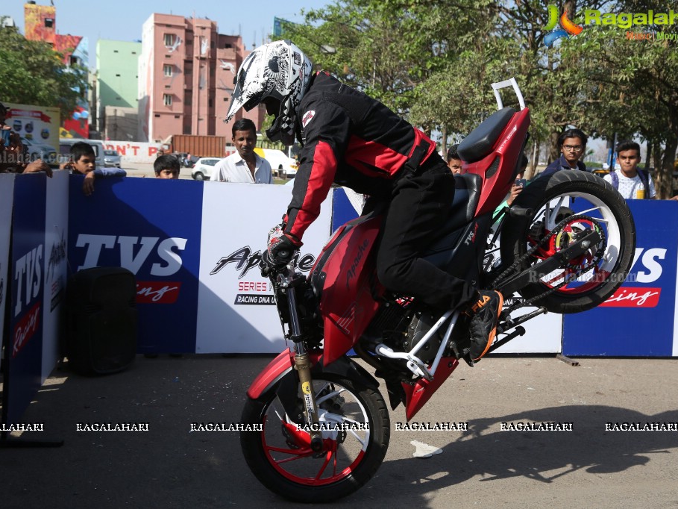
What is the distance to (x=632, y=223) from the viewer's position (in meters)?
4.54

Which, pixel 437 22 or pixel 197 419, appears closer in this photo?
pixel 197 419

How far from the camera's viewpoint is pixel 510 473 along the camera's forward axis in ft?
14.5

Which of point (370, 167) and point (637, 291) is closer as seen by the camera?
point (370, 167)

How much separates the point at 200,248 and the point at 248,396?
3.01m

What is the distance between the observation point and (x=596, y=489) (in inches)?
165

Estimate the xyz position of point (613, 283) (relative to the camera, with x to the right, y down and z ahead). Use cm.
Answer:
(162, 17, 453)

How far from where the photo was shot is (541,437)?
5035mm

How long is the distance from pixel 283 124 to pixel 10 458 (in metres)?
2.51

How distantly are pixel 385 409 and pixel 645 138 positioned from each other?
19837 millimetres

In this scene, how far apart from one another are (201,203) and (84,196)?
977 millimetres

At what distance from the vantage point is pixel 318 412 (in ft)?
12.9

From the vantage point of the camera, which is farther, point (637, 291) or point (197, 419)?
point (637, 291)

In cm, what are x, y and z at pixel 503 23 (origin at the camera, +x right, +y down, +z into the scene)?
(382, -536, 1778)

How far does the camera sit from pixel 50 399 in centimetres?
547

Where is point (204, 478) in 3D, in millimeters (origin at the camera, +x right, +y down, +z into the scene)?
(-737, 1226, 4207)

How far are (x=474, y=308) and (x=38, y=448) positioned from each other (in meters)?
2.70

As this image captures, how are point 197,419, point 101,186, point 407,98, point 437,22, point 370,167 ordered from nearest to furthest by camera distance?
point 370,167, point 197,419, point 101,186, point 437,22, point 407,98

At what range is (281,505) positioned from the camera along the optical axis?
12.8 feet

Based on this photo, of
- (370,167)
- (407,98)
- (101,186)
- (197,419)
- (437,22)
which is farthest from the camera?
(407,98)

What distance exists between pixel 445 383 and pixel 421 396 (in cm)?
224

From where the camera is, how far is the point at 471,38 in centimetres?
1770

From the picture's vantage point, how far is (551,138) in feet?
55.2
